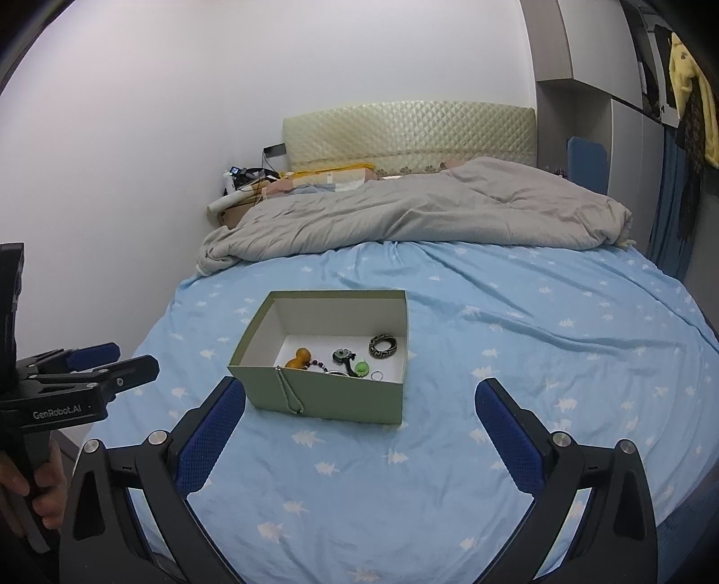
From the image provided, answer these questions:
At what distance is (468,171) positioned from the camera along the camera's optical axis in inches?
46.33

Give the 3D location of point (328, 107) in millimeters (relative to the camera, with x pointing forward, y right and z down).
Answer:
(1548, -194, -1323)

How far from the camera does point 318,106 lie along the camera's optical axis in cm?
154.6

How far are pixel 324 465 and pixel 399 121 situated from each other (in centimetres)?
184.5

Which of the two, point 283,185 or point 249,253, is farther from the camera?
point 283,185

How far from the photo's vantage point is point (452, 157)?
5.178 ft

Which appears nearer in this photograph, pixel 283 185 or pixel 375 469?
pixel 375 469

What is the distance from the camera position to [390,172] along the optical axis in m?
1.699

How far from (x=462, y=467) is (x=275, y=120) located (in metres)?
2.121

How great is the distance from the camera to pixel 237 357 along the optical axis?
37.2cm

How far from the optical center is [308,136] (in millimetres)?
1612

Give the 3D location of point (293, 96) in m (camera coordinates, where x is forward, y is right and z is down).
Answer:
(1.504, -0.441, -1.419)

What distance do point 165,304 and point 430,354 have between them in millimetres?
1320

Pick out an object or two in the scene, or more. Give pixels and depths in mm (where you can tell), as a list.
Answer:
- black patterned ring [383,346]
- orange gourd charm [299,358]: 469 mm
- bead chain [287,388]
- green open box [323,395]: 350 mm
- green bead [362,368]: 451 mm

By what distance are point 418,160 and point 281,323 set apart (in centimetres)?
157.3

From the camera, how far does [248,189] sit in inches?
62.20

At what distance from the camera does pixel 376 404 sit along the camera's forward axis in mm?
338

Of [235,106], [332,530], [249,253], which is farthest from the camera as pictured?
[235,106]
